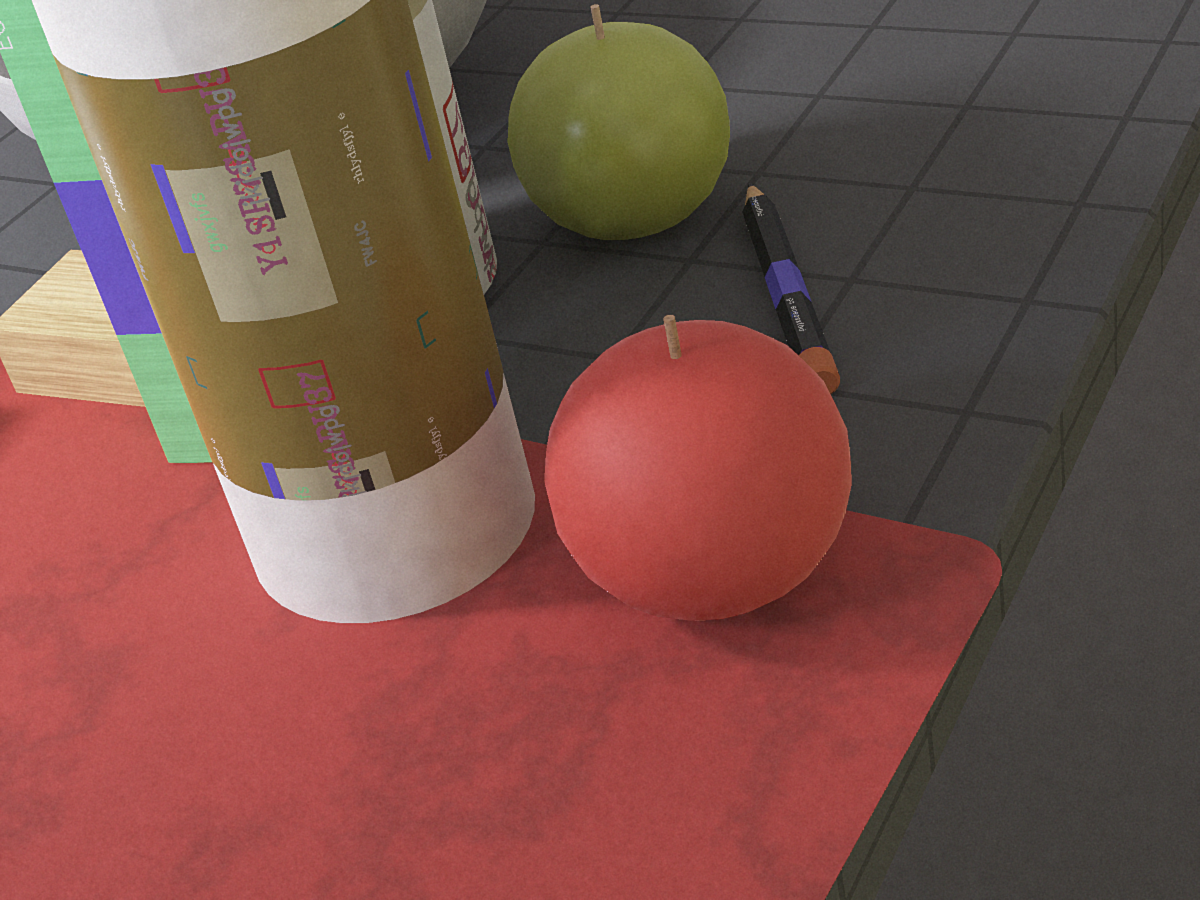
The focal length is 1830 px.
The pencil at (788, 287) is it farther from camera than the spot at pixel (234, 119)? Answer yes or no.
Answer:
Yes.
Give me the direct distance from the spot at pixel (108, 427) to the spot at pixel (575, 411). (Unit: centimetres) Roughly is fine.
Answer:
About 19 cm.
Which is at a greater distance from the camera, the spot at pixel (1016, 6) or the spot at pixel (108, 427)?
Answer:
The spot at pixel (1016, 6).
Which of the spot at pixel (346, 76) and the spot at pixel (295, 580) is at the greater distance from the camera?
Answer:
The spot at pixel (295, 580).
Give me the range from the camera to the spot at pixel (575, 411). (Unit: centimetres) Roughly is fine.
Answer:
About 41 cm.
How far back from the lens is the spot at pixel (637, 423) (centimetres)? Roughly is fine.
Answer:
About 40 cm.
